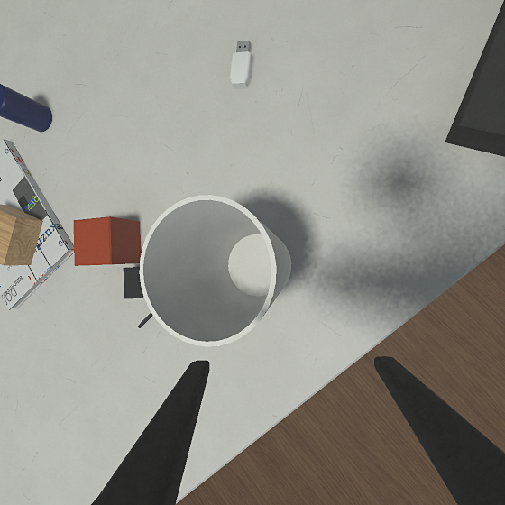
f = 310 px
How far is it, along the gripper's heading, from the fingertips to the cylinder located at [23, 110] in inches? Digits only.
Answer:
10
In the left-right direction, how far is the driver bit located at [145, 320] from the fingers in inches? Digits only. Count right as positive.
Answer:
-5
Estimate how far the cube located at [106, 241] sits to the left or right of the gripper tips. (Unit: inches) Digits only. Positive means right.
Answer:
-6
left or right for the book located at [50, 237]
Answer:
left
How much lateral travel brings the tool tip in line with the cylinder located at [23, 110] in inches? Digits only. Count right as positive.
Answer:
-11
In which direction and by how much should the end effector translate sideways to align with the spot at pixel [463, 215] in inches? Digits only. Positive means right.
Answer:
+6
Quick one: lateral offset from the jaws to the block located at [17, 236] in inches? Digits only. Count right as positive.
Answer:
-11
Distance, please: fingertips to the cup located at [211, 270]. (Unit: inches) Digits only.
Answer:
7
